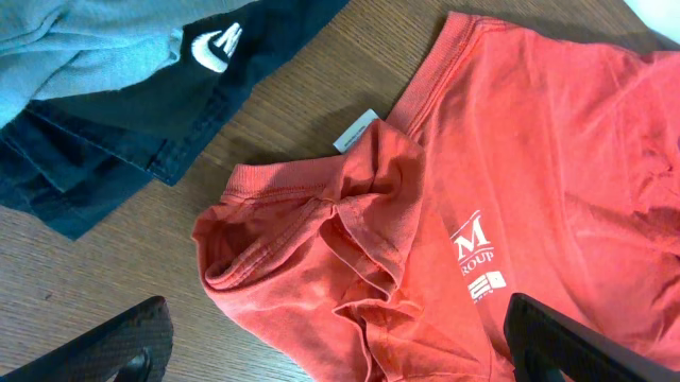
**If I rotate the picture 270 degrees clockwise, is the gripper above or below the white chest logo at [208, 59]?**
Above

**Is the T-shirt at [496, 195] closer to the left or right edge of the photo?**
Right

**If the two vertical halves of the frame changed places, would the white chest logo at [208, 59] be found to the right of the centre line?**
Yes

